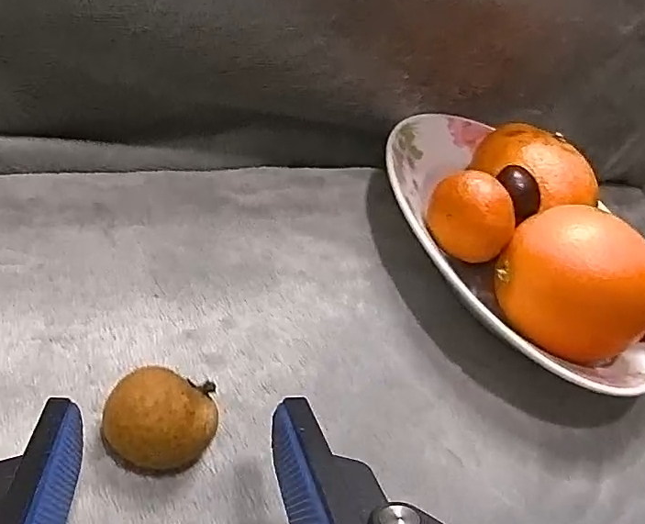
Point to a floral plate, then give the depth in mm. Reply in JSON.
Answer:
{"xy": [428, 246], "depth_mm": 206}

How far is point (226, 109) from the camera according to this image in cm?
23.0

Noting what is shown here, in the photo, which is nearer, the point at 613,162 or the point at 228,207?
the point at 228,207

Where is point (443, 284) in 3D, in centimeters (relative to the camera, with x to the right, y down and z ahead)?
(5.3, 1.0, 24.3)

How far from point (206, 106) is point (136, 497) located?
0.513 ft

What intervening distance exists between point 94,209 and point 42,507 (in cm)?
13.5

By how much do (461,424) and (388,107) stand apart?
14.9 cm

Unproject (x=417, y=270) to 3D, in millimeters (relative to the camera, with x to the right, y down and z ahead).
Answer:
(42, 3, 243)

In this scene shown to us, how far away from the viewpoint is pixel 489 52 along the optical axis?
0.268 m

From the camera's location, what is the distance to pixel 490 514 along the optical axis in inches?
6.74

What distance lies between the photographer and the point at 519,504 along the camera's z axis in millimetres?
179

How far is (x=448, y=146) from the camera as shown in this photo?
0.295m

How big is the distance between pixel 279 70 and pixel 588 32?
8.12 inches

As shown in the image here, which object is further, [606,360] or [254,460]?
[606,360]

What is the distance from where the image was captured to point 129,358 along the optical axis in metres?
0.157

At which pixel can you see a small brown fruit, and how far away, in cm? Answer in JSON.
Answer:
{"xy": [160, 418], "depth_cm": 12.7}

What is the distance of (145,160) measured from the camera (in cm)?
22.2

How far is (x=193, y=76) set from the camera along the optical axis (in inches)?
8.04
